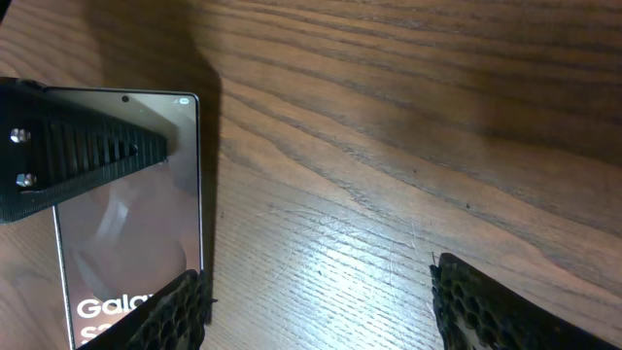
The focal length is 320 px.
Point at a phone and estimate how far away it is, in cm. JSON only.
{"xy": [128, 225], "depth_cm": 18.8}
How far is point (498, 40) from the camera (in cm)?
12.8
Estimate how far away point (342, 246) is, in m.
0.17
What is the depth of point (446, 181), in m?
0.14
